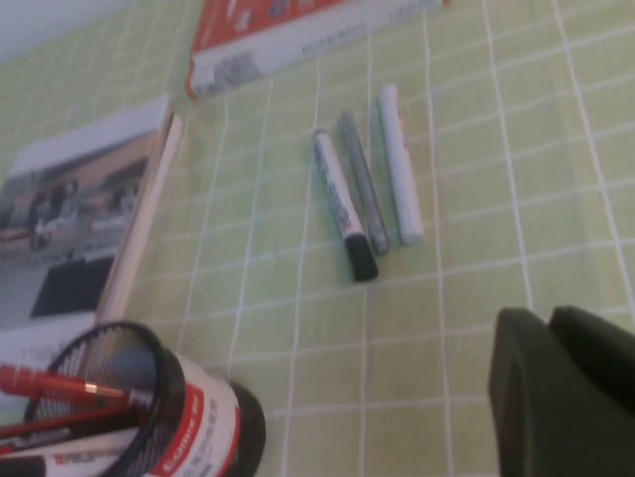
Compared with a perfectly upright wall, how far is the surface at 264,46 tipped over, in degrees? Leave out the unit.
30
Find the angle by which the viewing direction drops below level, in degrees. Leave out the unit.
46
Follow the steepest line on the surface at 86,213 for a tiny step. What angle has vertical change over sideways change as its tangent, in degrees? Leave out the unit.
2
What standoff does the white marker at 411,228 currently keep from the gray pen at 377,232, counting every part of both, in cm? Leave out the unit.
0.9
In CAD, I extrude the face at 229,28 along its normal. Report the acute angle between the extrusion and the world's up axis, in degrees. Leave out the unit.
1
